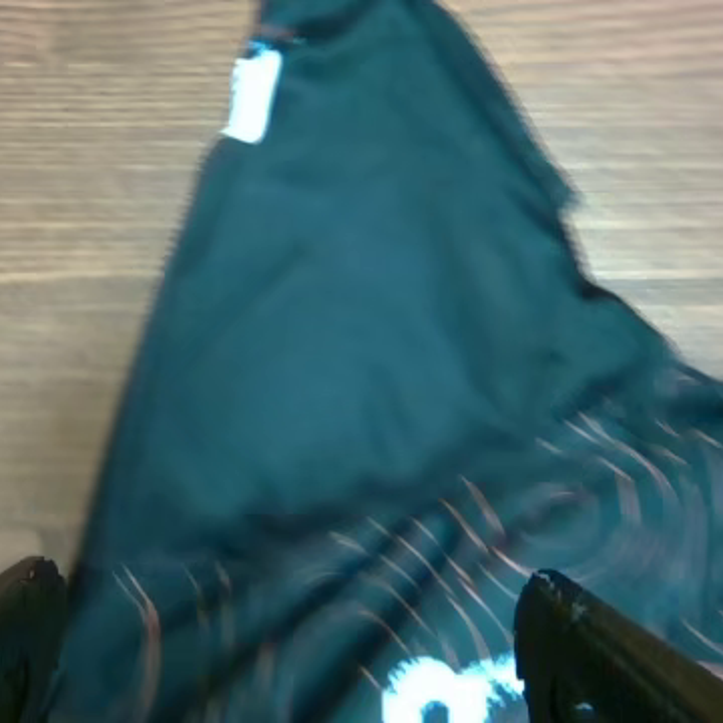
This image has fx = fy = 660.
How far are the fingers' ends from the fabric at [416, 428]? ~15.0 centimeters
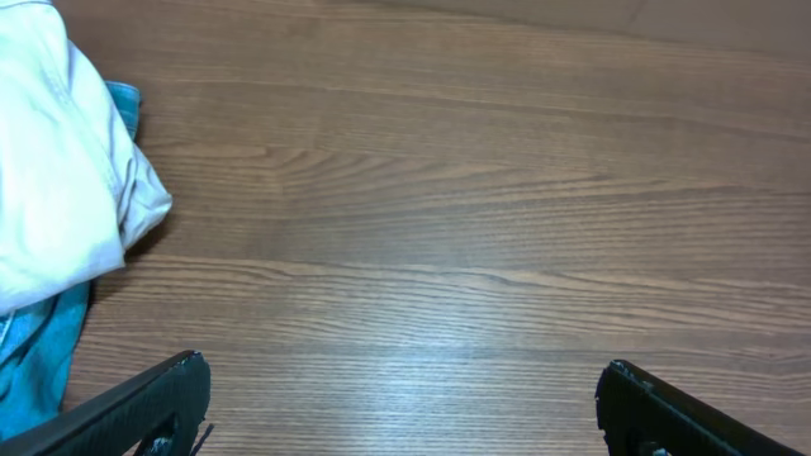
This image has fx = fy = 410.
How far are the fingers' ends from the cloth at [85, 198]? ~29.2 centimeters
